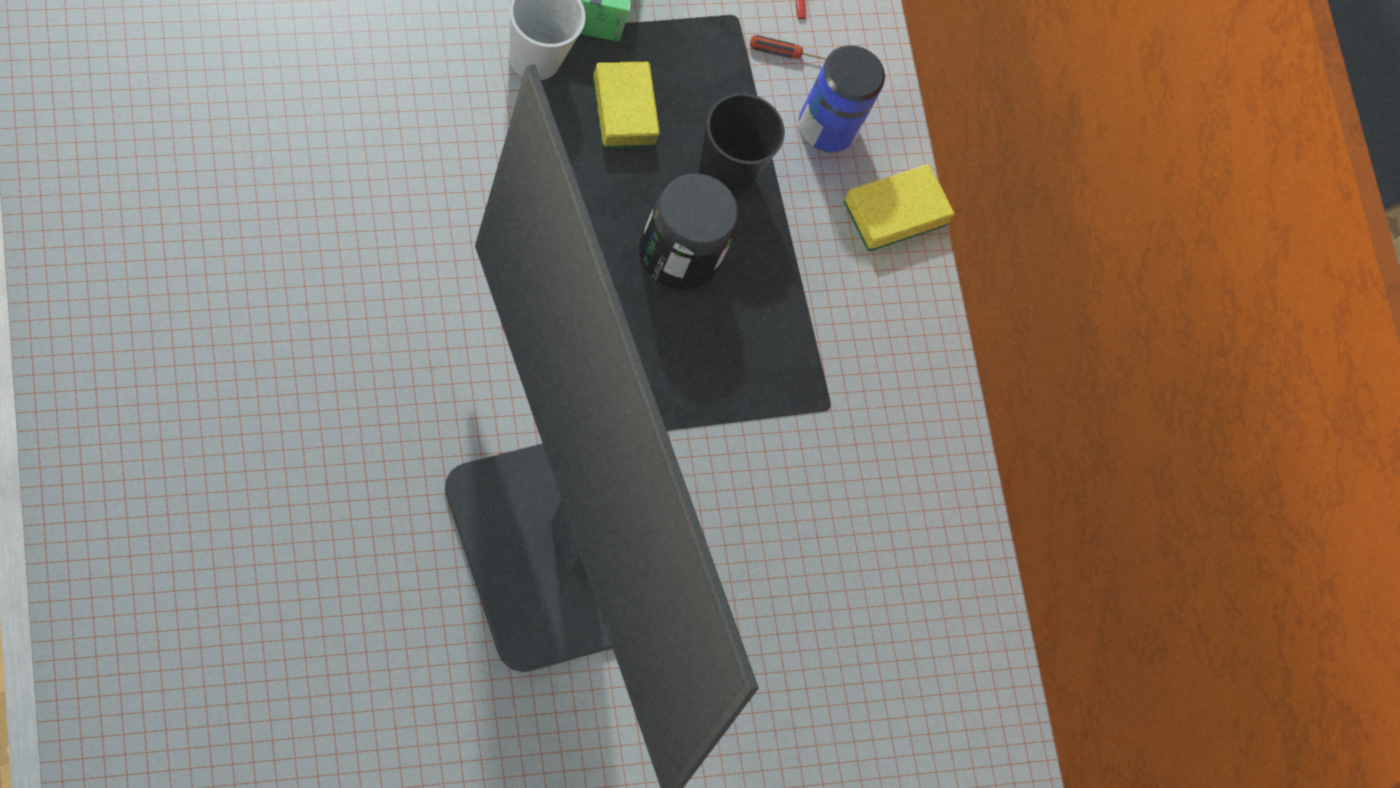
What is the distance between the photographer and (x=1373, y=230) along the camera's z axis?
96.08 inches

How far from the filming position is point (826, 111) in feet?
9.38

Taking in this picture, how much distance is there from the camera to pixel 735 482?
2761mm

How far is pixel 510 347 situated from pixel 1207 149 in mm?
730

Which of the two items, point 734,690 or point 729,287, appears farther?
point 729,287

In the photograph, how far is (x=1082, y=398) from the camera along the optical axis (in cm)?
312.1

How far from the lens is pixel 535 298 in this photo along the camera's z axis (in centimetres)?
251.2

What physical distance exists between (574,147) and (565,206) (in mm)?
534

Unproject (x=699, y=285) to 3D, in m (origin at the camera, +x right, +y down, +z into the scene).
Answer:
(-0.001, -0.112, 2.826)

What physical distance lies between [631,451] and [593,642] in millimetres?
376

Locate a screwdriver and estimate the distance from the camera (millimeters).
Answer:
(779,47), 2952 millimeters

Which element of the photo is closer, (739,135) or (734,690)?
(734,690)

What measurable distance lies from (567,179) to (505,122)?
22.04 inches

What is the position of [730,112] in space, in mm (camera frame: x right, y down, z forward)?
(32, -292, 2841)

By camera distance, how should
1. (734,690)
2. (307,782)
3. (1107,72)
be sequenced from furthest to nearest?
1. (1107,72)
2. (307,782)
3. (734,690)

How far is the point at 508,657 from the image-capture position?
2.63 metres

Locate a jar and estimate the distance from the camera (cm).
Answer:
[689, 232], 273.6 cm

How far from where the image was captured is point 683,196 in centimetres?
275.0

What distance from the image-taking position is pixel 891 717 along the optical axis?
269.7 cm
